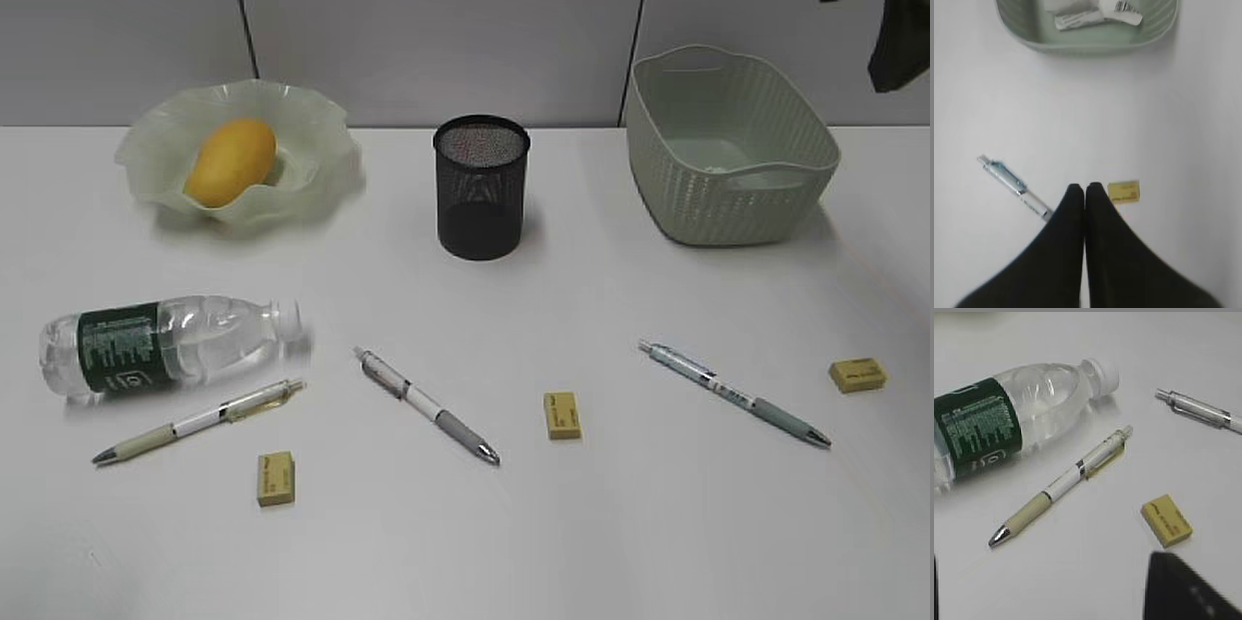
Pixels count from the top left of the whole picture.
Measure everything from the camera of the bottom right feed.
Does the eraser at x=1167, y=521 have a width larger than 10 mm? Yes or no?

yes

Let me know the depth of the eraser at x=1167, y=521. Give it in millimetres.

372 mm

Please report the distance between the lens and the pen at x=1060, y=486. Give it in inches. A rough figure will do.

15 in

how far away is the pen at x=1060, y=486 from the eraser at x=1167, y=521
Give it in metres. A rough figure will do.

0.08 m

